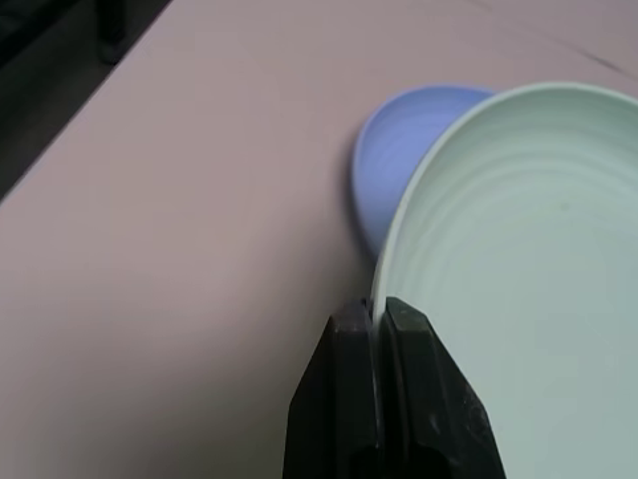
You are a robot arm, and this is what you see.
Work out how far point (380, 154) is from the camera's viewpoint. Roughly is fine. Answer: About 29 centimeters
the camera and point (8, 292) more than 9 centimeters apart? Answer: Yes
What's the camera depth reading for point (16, 321)? Roughly is fine. Answer: About 20 centimeters
Farther one, point (517, 159) or point (303, 32)? Answer: Point (303, 32)
Need depth of point (459, 90) from the camera. Roughly is fine. Answer: About 33 centimeters
